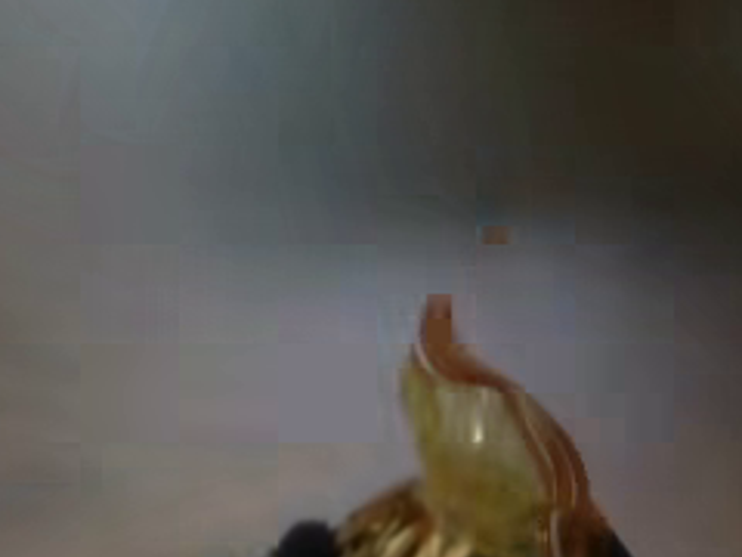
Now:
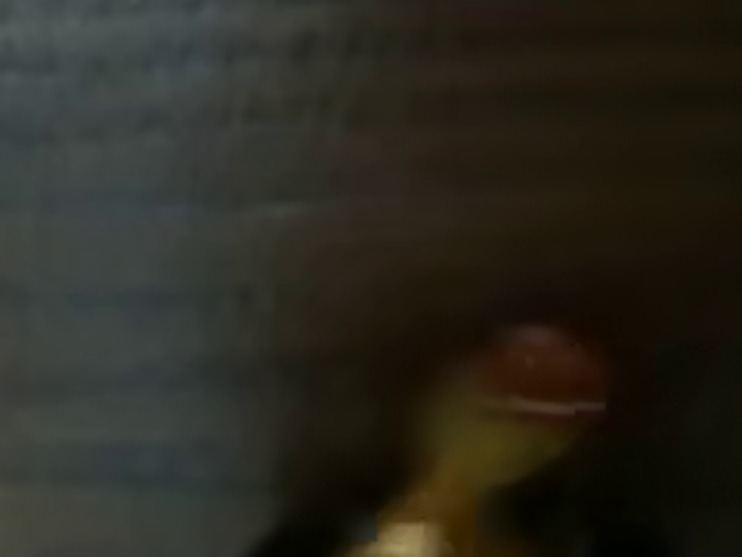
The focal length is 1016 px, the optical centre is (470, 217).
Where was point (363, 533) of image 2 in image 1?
on the gripper
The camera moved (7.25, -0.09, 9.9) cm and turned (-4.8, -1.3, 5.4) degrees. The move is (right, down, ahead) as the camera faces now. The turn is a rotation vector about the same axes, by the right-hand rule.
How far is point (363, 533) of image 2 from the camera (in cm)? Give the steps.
In image 1: it moves with the camera, so can't triangulate
Depth by eye ≈ 8.7 cm
